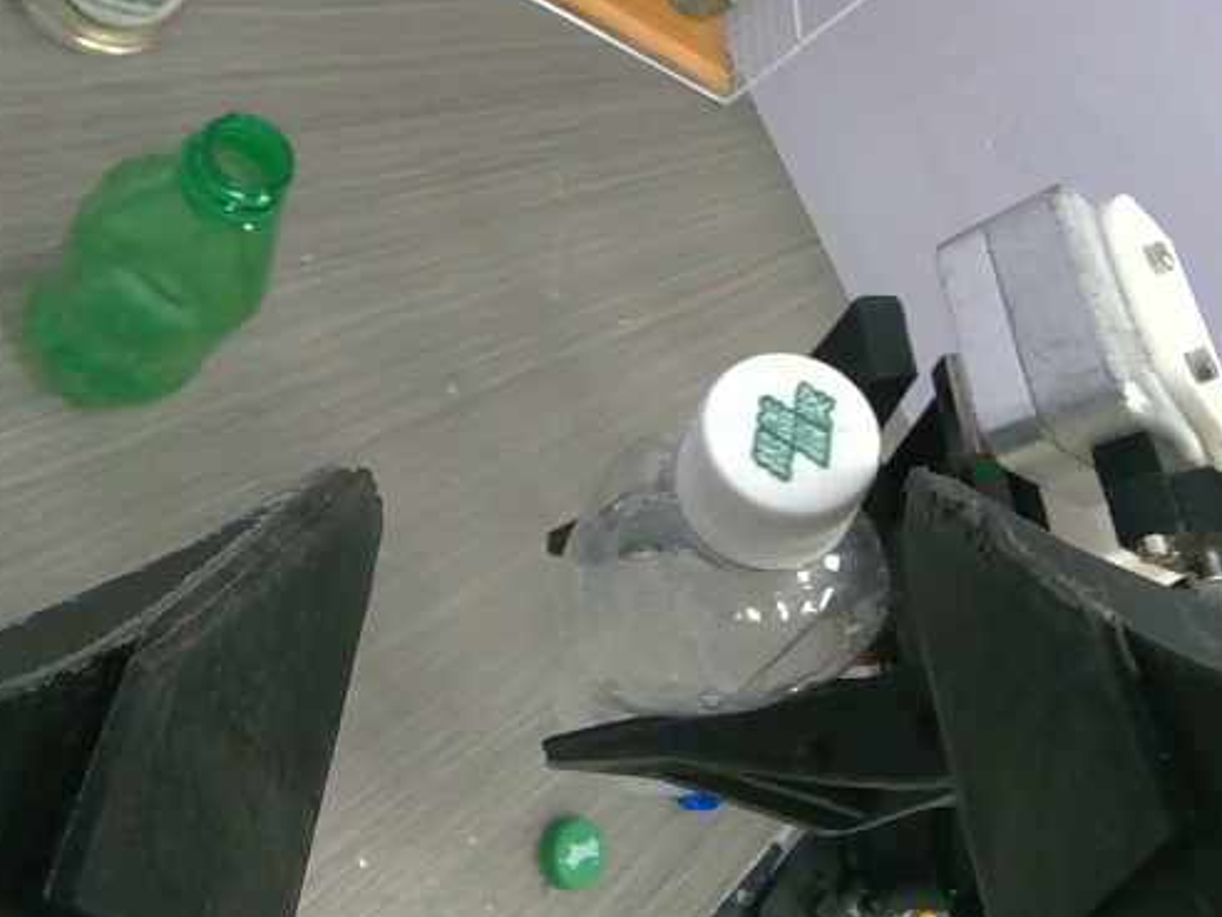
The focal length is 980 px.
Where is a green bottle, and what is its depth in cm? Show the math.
Pixel: (157, 274)
Endpoints: (95, 191), (236, 327)
Apparent size = √((236 - 95)² + (327 - 191)²) = 196 px
True size ≈ 5.7 cm
Depth = focal length · true size / apparent size = 980 · 5.7 / 196 = 28.5 cm
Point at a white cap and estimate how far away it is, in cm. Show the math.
Pixel: (776, 465)
Endpoints: (730, 557), (826, 366)
Apparent size = √((826 - 730)² + (557 - 366)²) = 214 px
True size ≈ 3.5 cm
Depth = focal length · true size / apparent size = 980 · 3.5 / 214 = 16.0 cm
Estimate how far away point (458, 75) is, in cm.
55.5
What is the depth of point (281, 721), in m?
0.112
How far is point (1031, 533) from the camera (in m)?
0.115
